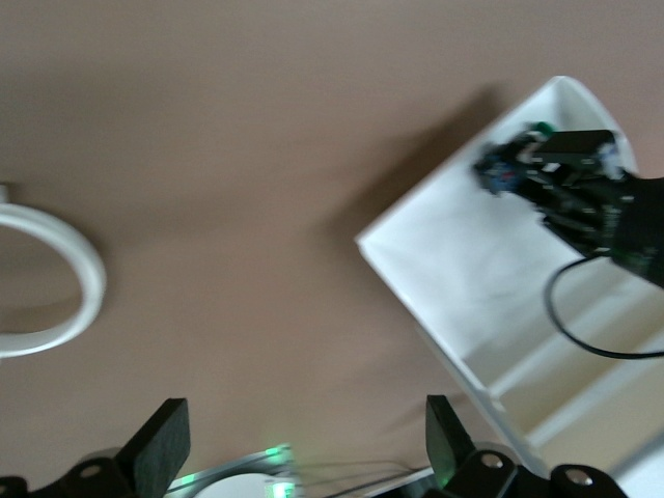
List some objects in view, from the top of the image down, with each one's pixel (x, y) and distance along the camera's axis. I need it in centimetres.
white plastic bin: [472, 266], 52.4 cm
white ring: [88, 268], 38.7 cm

